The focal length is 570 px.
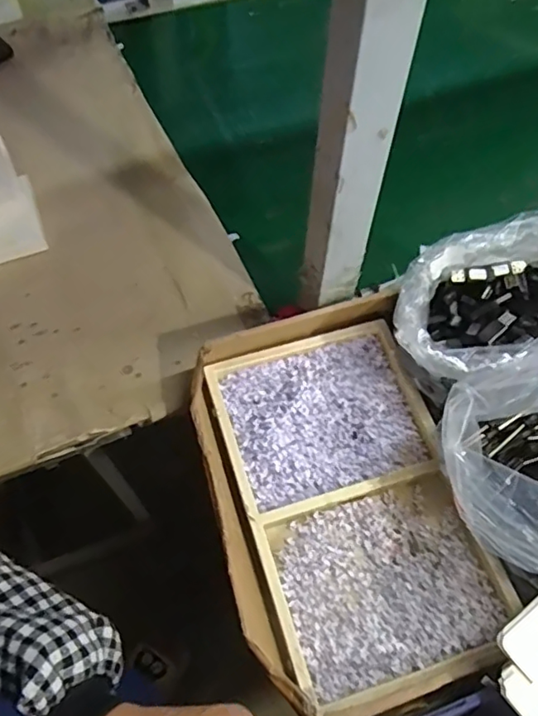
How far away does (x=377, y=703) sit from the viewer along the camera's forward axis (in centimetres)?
40.4

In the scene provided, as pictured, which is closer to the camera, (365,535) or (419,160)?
(365,535)

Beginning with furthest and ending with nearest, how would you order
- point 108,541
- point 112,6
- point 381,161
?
point 108,541
point 112,6
point 381,161

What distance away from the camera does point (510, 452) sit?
478 mm

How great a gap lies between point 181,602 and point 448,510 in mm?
673

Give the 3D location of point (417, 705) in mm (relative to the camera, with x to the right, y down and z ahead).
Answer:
(109, 256, 402)

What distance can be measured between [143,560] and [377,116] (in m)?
0.910

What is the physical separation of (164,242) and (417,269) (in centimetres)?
32.8

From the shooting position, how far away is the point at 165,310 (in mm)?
641

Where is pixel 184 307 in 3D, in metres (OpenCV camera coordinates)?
(-0.095, -0.056, 0.643)

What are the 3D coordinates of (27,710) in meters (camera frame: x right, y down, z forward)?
(-0.101, 0.149, 0.231)

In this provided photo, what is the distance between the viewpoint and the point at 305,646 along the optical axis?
0.459m

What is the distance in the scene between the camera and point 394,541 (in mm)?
501

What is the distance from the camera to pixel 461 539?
501 millimetres

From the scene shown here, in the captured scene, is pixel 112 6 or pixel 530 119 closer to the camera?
pixel 530 119

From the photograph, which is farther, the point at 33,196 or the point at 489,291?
the point at 33,196

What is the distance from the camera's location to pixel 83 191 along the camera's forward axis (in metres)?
0.738

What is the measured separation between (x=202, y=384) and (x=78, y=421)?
135 millimetres

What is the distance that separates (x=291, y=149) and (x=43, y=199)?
316 millimetres

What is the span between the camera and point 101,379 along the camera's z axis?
1.948 feet

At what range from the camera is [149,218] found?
716 millimetres

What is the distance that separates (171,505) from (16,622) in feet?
2.726

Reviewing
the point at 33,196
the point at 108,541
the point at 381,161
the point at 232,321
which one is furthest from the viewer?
the point at 108,541
